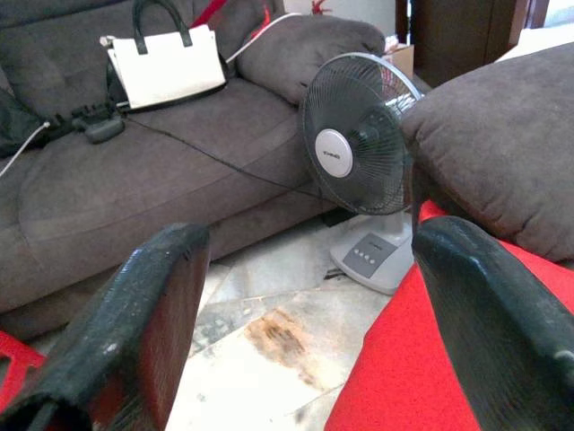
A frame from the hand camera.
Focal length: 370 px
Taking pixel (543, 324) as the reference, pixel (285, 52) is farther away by 84.2 centimetres.
